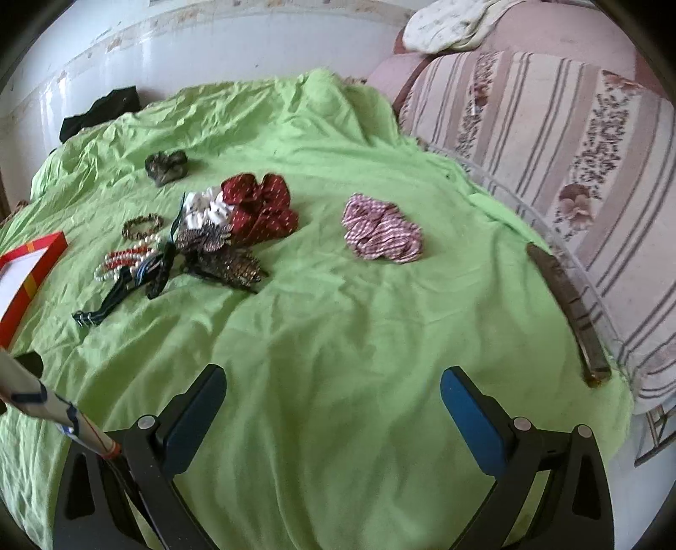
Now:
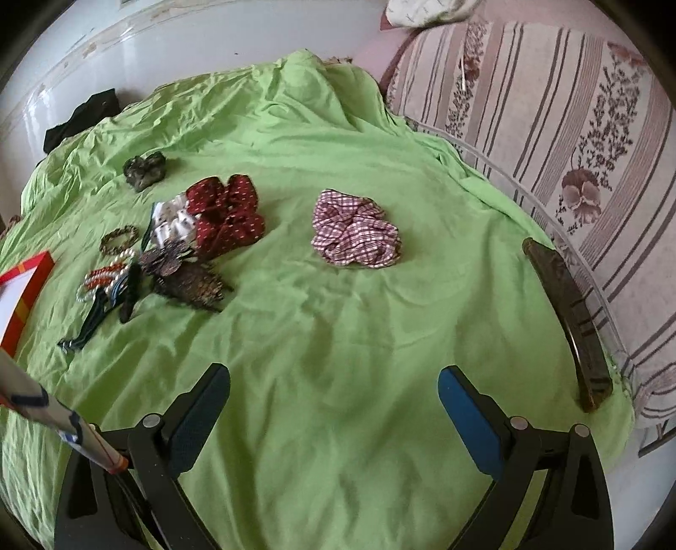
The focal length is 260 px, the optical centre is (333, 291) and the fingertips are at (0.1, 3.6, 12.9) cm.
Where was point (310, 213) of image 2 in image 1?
[339, 213]
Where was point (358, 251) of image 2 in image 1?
[387, 245]
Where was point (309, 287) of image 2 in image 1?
[344, 274]
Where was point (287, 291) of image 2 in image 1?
[323, 277]
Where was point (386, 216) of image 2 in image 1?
[408, 220]
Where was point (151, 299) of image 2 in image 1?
[182, 279]
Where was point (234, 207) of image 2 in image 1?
[268, 202]
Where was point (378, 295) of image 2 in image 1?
[405, 285]
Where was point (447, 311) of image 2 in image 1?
[466, 298]
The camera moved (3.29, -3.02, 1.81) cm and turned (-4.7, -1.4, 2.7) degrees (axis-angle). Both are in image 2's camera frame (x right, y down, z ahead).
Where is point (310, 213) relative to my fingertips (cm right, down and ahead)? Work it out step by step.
In image 1: (339, 213)
Lens distortion: small
With the camera's turn undone = (339, 213) rotated by (4.7, 1.4, -2.7) degrees = (341, 189)
Shift in x = 341 - 310 = 31 px
Pixels from centre = 341 - 333 = 8 px
Depth = (focal length * move right - pixels from centre * move ahead) / shift = (260 * 3.29 - 8 * 1.81) / 31 = (855.4 - 14.48) / 31 = 840.92 / 31 = 27.1 cm
Right of the camera ~ -2.4 cm
Down from the camera ~ -8.5 cm
From the fingertips = (right, down, depth) - fingertips = (-2.4, -8.5, 27.1) - (0.1, 3.6, 12.9) = (-2.5, -12.1, 14.2) cm
Is that point where the fingertips would close? no
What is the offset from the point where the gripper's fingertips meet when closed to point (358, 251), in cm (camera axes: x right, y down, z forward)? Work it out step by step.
In image 1: (387, 245)
Lens distortion: small
With the camera's turn undone = (387, 245) rotated by (4.7, 1.4, -2.7) degrees = (392, 220)
Shift in x = 392 - 358 = 34 px
Pixels from centre = 392 - 333 = 59 px
Depth = (focal length * move right - pixels from centre * move ahead) / shift = (260 * 3.29 - 59 * 1.81) / 34 = (855.4 - 106.79) / 34 = 748.61 / 34 = 22.0 cm
Right of the camera = (x - centre x) * depth / focal length = (358 - 333) * 22.0 / 260 = 2.1 cm
Down from the camera = (y - centre y) * depth / focal length = (251 - 291) * 22.0 / 260 = -3.4 cm
From the fingertips = (right, down, depth) - fingertips = (2.1, -3.4, 22.0) - (0.1, 3.6, 12.9) = (2.0, -7.0, 9.1) cm
Is that point where the fingertips would close? no
